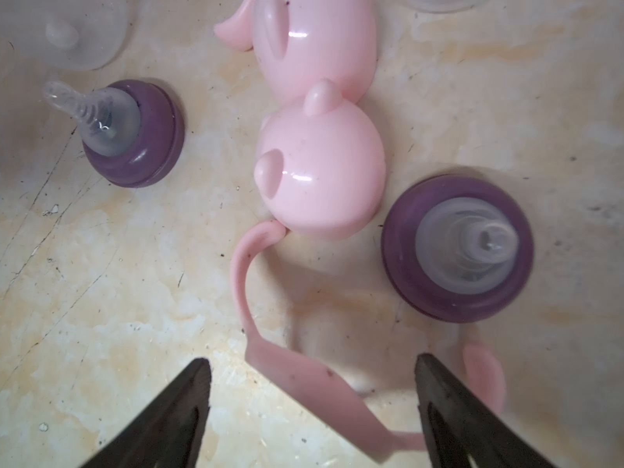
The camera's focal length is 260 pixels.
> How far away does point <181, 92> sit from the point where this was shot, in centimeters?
Somewhere near 18.4 cm.
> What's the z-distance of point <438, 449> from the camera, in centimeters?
Maybe 8.2 cm.
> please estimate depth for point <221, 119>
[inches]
6.9 in from the camera.
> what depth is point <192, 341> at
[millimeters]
Maybe 163 mm.
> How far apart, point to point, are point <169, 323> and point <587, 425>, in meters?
Close to 0.223 m.
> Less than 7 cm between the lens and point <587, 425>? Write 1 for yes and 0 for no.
0
